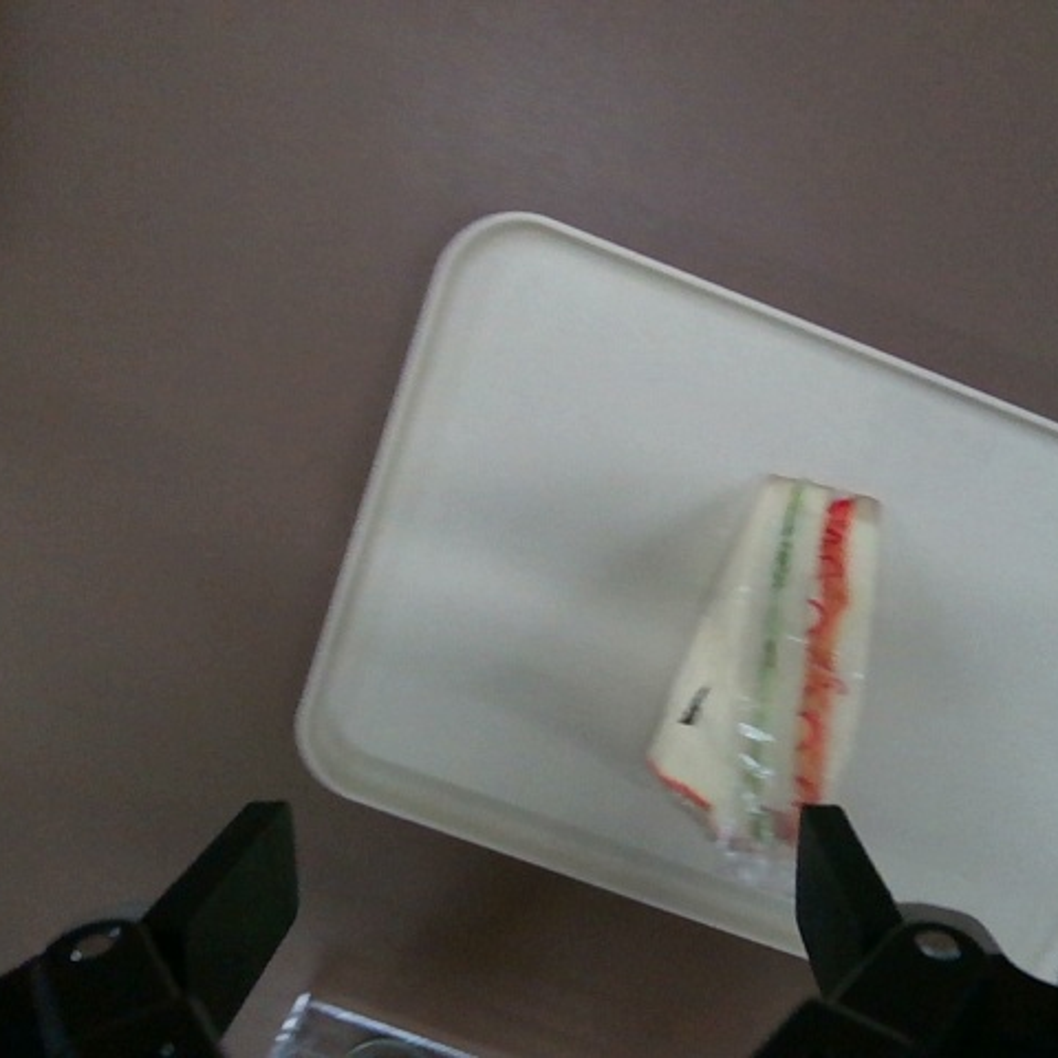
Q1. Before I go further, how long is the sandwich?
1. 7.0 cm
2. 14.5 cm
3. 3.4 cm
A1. 2

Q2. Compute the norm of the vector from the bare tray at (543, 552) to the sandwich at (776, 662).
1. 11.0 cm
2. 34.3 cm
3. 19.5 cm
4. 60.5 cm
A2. 1

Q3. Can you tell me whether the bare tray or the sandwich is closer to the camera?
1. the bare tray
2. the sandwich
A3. 2

